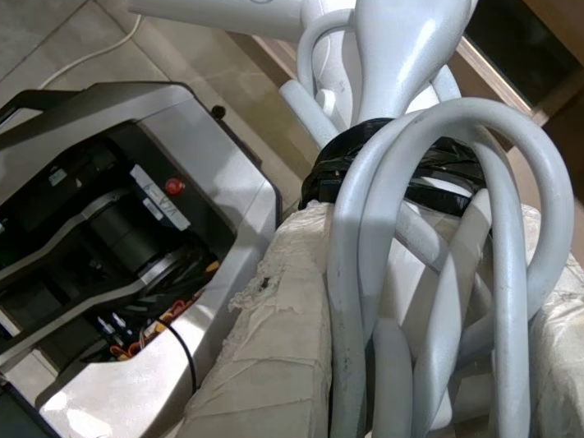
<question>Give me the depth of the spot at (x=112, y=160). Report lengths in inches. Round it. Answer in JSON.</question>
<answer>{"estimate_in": 34}</answer>
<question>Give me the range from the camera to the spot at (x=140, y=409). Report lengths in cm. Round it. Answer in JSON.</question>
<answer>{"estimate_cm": 79}</answer>
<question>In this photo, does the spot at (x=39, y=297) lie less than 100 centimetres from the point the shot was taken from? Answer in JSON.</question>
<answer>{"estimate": true}</answer>
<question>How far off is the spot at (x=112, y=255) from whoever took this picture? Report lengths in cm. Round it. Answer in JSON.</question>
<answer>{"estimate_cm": 88}</answer>
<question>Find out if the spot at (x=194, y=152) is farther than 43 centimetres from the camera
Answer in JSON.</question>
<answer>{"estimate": true}</answer>
